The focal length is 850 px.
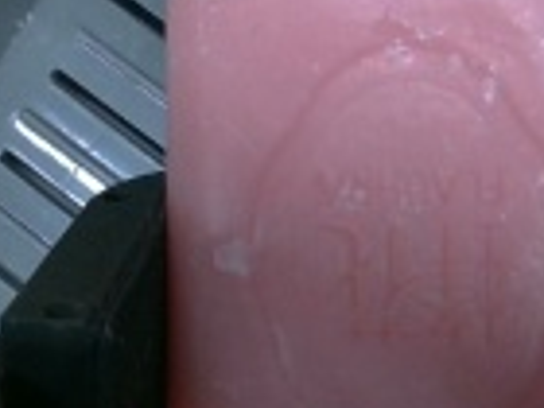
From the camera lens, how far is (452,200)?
0.079 m

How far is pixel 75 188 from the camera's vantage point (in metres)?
0.138

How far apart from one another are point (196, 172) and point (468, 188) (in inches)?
1.05

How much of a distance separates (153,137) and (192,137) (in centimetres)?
5.1

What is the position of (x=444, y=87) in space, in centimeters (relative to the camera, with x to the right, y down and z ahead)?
(1.6, -1.1, 7.8)

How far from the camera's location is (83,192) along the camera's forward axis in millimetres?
138

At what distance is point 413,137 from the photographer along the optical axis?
0.079m

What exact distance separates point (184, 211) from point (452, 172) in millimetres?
27

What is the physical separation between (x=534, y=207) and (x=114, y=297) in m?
0.039

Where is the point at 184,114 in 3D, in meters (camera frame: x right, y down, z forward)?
(-0.008, -0.009, 0.085)

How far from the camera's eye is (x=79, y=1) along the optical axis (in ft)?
0.436

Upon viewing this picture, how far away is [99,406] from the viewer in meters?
0.072

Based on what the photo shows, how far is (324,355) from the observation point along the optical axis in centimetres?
8.3

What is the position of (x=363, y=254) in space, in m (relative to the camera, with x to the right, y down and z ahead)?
(0.009, 0.005, 0.081)

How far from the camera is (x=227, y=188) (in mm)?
83

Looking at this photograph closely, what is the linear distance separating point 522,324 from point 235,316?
0.092ft

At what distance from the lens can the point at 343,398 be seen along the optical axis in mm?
83
